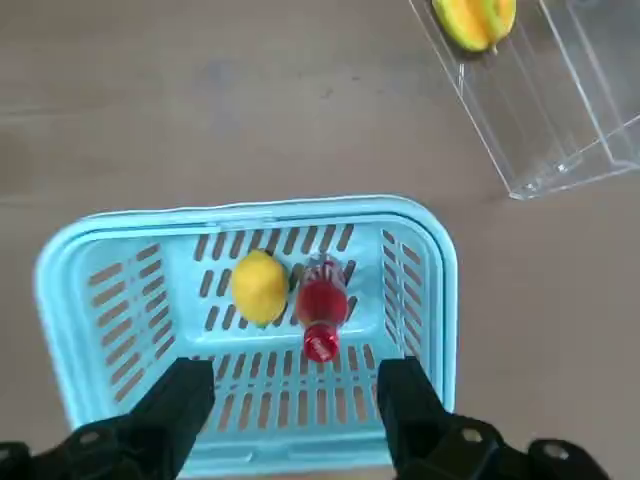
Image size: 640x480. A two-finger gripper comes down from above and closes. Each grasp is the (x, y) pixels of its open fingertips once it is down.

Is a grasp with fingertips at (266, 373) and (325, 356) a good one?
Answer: No

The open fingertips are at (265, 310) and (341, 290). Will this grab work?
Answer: No

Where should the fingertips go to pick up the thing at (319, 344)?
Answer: [[288, 337], [348, 314]]

